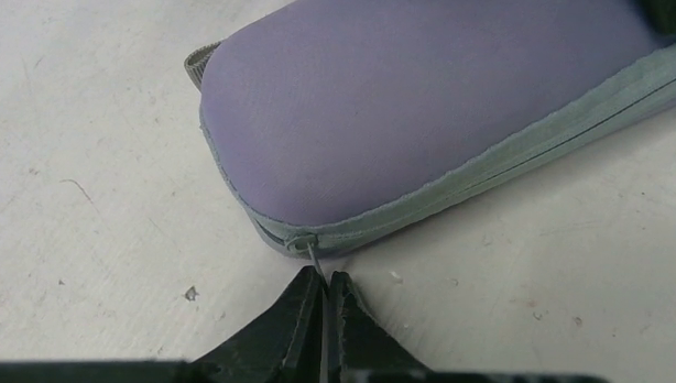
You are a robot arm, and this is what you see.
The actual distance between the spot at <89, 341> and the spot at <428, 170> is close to 0.128 m.
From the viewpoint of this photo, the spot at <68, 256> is 0.176 m away.
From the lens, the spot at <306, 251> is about 0.138 m away.
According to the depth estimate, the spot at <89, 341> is 0.160 m from the camera.
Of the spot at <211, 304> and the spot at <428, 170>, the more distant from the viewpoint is the spot at <211, 304>.
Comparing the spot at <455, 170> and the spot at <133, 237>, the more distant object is the spot at <133, 237>.
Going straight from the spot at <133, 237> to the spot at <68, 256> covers 0.026 m.
